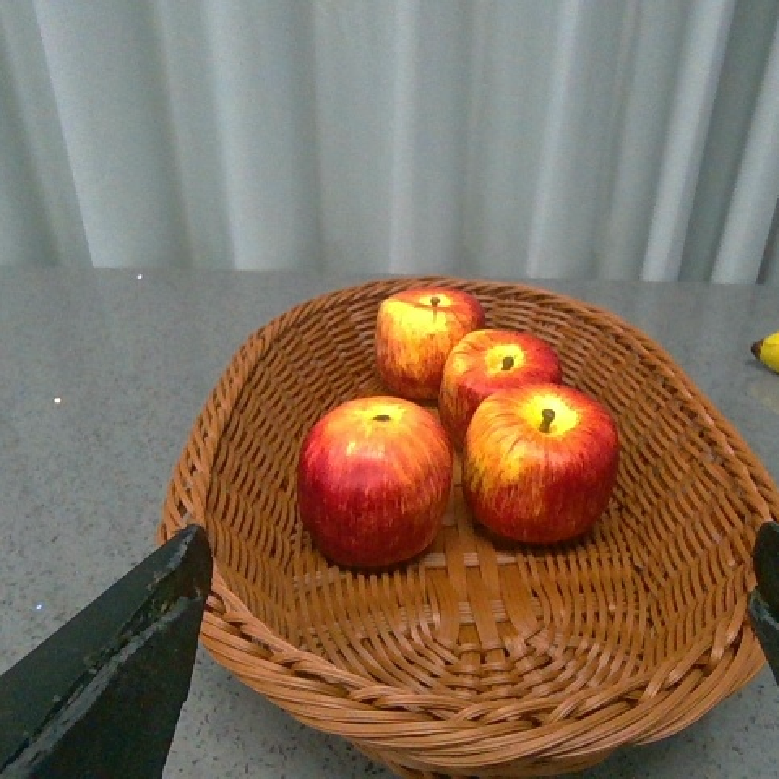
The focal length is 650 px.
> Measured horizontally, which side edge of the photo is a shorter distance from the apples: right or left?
right
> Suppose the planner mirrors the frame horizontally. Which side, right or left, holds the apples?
left
